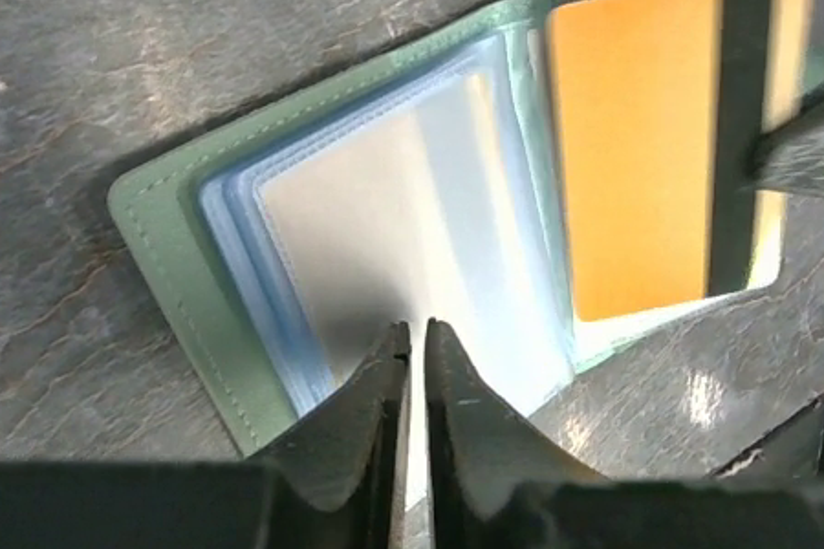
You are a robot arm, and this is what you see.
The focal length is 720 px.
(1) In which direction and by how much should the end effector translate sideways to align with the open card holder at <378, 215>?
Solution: Left: 0.007 m
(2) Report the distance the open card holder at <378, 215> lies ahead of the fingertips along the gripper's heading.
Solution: Approx. 0.017 m
